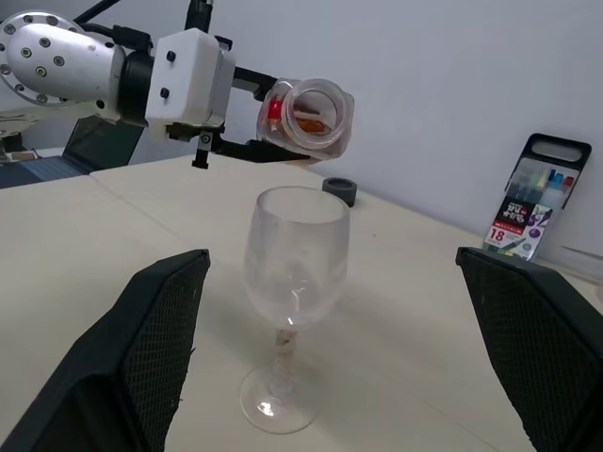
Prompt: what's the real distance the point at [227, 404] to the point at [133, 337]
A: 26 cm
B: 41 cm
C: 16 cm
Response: A

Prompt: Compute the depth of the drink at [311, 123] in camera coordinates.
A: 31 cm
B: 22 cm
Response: B

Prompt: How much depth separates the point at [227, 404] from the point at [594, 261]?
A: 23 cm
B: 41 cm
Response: A

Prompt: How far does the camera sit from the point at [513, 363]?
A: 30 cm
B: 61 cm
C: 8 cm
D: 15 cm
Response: C

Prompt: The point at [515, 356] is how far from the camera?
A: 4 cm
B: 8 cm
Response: B

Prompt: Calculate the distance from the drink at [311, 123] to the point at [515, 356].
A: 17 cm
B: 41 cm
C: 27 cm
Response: A

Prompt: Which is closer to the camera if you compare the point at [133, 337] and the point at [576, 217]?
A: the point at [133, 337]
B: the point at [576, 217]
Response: A

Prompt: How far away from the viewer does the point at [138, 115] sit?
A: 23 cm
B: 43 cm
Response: A

